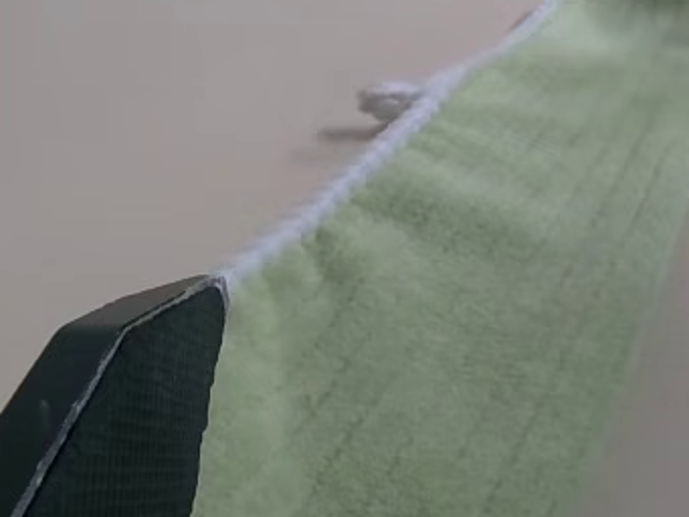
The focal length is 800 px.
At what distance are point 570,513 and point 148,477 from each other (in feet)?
0.400

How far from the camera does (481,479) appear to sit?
0.572 feet

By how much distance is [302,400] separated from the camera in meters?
0.186

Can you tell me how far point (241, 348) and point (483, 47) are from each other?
0.242 m

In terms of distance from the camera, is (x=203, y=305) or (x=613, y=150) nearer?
(x=203, y=305)

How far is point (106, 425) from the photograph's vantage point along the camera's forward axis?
2.79 inches

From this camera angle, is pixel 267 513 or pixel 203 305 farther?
pixel 267 513

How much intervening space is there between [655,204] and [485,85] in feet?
0.295

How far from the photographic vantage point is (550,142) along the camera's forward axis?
0.296 metres

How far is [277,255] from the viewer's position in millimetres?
227

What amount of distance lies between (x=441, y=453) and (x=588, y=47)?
26.2 centimetres

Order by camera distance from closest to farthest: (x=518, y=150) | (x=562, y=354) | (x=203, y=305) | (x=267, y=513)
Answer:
(x=203, y=305), (x=267, y=513), (x=562, y=354), (x=518, y=150)

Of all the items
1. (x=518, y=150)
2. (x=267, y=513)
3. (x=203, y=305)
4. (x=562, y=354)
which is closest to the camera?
(x=203, y=305)

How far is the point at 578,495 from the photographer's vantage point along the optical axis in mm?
177

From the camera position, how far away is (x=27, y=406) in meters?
0.069

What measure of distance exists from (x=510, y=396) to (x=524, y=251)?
6.0 centimetres

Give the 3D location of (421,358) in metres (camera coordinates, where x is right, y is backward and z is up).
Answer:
(0.020, -0.200, -0.025)

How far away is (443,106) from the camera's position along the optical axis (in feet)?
1.001

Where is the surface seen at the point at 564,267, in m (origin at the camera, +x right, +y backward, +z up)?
(0.067, -0.237, -0.003)

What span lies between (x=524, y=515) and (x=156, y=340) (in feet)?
0.371

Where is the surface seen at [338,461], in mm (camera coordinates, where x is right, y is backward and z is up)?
(-1, -173, -44)

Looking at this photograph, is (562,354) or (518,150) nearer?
(562,354)

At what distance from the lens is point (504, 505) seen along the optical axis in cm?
17.0
